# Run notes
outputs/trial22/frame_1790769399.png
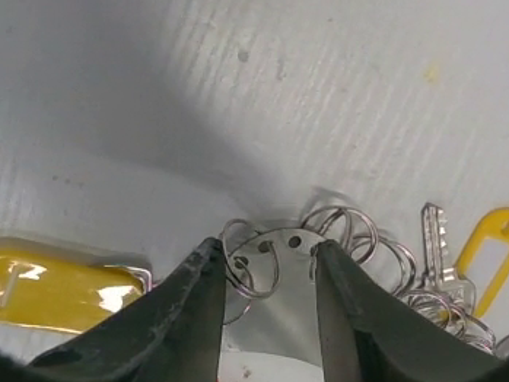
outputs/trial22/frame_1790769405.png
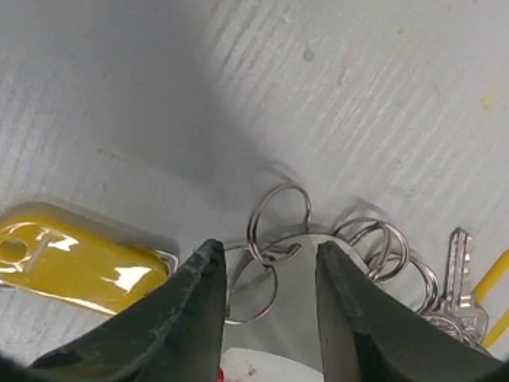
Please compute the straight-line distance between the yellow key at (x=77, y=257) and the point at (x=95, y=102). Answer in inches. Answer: 1.7
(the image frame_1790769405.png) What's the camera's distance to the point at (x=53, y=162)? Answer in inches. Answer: 5.6
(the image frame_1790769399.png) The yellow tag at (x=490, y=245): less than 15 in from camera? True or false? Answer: true
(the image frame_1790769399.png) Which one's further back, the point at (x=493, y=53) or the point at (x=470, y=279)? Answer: point at (x=470, y=279)
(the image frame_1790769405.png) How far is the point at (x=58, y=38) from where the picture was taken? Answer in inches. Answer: 5.0
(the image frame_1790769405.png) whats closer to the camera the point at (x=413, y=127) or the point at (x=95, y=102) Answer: point at (x=95, y=102)
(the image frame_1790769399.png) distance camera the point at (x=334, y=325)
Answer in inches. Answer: 4.3
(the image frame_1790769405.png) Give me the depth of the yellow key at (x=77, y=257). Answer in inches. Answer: 6.0
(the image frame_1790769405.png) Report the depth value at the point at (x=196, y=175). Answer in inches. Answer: 6.0
